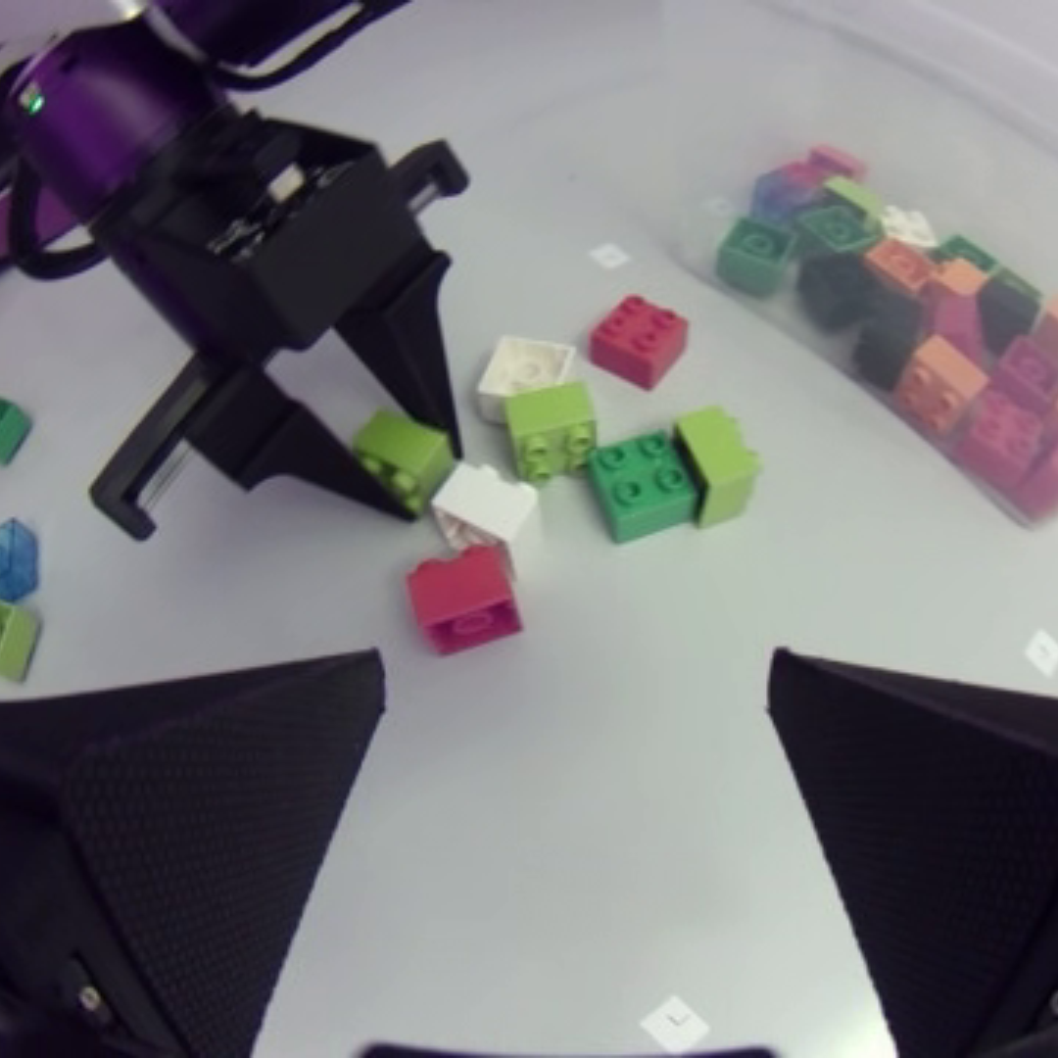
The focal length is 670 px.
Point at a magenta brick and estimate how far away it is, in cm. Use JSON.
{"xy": [1000, 445], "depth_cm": 23.2}
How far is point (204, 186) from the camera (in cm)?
13.5
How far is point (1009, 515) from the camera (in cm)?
24.8
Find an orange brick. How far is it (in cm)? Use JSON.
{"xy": [941, 383], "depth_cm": 24.0}
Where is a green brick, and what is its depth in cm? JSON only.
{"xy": [548, 412], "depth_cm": 24.1}
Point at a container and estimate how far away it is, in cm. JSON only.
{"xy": [980, 201], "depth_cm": 17.2}
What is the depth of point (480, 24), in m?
0.561
